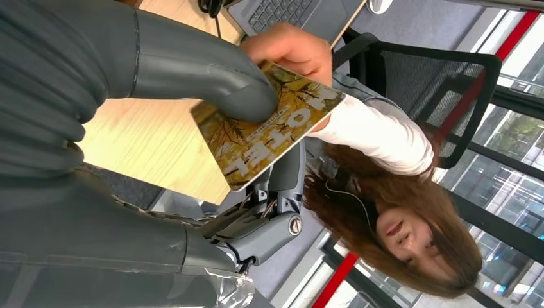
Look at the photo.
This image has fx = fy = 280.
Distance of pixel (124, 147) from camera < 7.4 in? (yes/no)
No.
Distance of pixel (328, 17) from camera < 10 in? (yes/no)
No.
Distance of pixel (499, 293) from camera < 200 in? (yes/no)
Yes.
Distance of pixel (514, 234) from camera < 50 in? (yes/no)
No.
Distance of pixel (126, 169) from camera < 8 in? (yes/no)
No.
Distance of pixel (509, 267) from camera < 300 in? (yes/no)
Yes.
